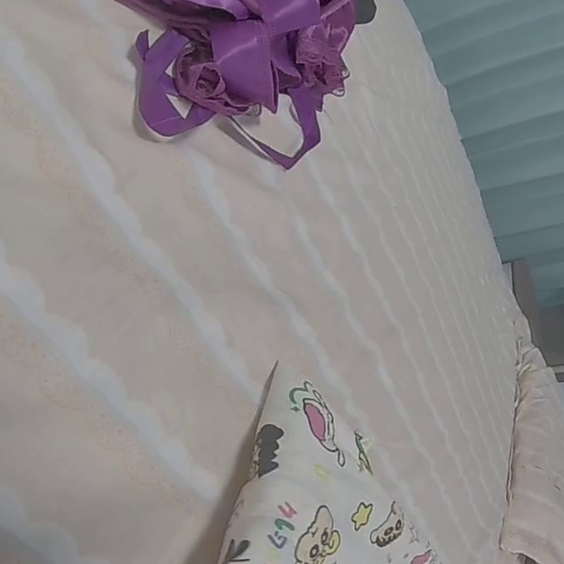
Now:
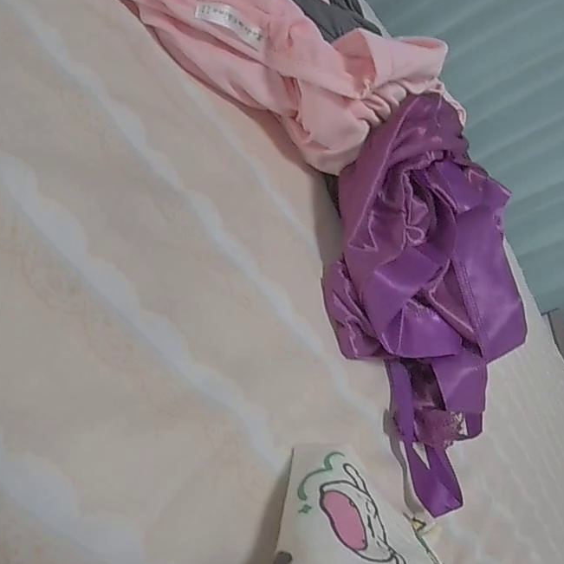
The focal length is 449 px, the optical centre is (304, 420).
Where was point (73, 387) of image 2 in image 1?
out of view
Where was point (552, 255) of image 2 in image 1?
[518, 196]
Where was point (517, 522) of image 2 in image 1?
[360, 318]
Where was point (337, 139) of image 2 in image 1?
out of view
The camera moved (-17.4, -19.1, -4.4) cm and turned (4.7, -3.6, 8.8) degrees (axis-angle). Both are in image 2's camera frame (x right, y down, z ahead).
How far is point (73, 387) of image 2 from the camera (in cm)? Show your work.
Same point in image 1: out of view, so can't triangulate
Depth by eye: about 13.5 cm
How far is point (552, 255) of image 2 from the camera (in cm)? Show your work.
Same point in image 1: (518, 196)
Lens distortion: too large to triangulate
Depth by eye: about 146.2 cm
